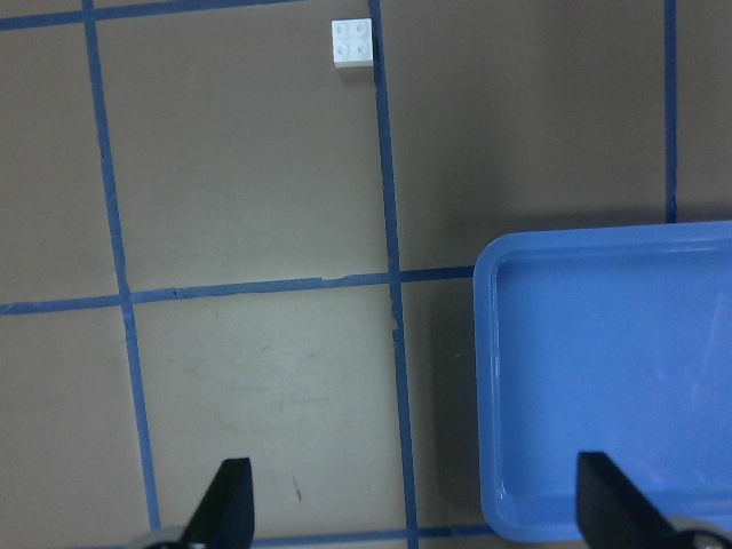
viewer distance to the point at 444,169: 45.5 centimeters
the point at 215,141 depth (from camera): 45.6 centimeters
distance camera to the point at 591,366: 47.1 centimeters
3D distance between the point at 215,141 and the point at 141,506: 34.6 centimeters
